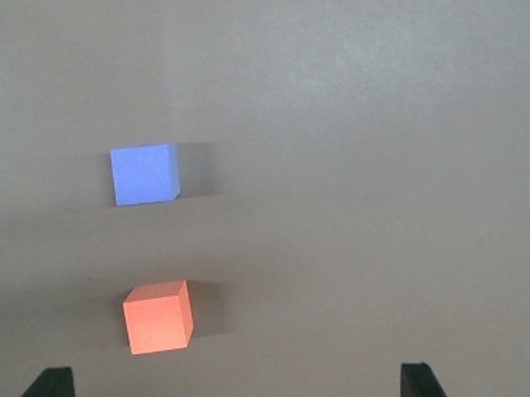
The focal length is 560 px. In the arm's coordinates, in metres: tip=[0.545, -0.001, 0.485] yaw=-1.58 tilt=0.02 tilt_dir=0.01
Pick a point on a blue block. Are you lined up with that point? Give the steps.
Blue block: pixel (146, 172)
Spot straight below the gripper: (262, 184)
Gap right in the picture ~ -0.119 m
Gap up in the picture ~ 0.023 m
Picture right, in the arm's axes = (cos(yaw), sin(yaw)) = (cos(-1.58), sin(-1.58)) = (-0.009, -1.000)
Picture up, in the arm's axes = (-sin(yaw), cos(yaw)) = (1.000, -0.009)
Move = gap right * picture right + gap up * picture up = -0.119 * (-0.009, -1.000) + 0.023 * (1.000, -0.009) = (0.024, 0.119) m
Target = tip + move = (0.545, -0.001) + (0.024, 0.119) = (0.569, 0.118) m
Length of the move = sqrt(0.024**2 + 0.119**2) = 0.121 m
Lined up (within 0.02 m)? 0.121 >= 0.02, so no
